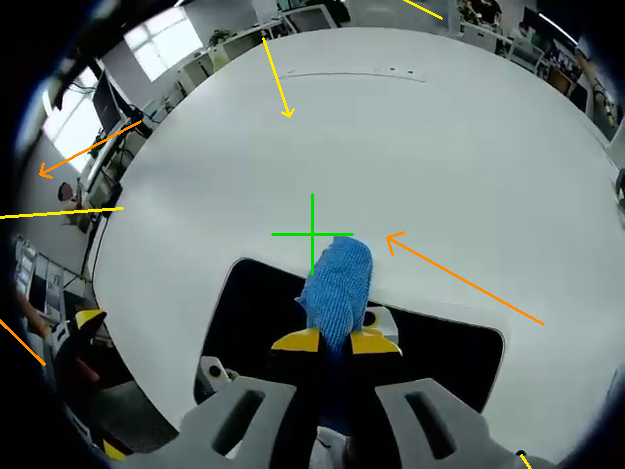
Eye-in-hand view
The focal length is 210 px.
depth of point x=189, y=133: 30cm.
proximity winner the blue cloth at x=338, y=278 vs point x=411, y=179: The blue cloth at x=338, y=278.
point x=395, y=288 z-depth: 13cm.
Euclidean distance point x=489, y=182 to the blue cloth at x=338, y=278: 18cm.
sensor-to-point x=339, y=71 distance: 27cm.
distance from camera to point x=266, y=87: 30cm.
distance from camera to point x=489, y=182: 15cm.
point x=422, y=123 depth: 19cm.
